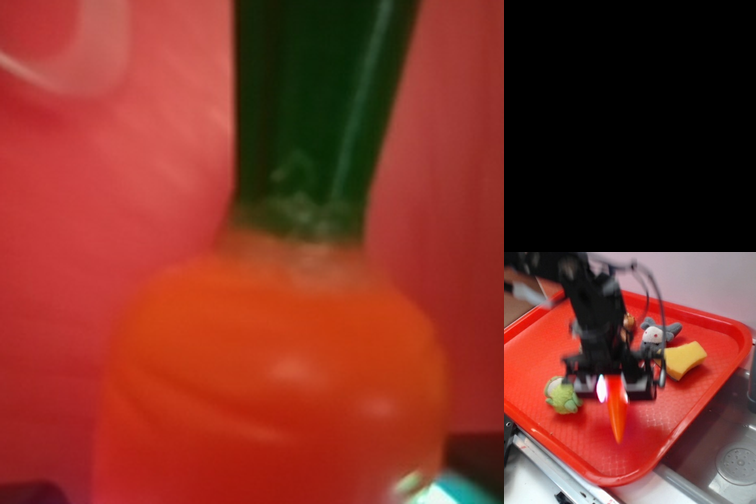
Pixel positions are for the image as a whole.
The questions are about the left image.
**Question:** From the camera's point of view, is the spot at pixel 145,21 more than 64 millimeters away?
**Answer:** yep

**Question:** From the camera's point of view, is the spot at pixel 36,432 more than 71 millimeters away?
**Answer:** yep

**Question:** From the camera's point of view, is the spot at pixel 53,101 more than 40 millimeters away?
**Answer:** yep

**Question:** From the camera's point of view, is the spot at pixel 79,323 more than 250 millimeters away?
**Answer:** nope

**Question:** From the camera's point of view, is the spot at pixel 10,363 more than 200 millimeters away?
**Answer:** nope

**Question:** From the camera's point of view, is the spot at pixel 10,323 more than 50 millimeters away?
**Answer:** yep

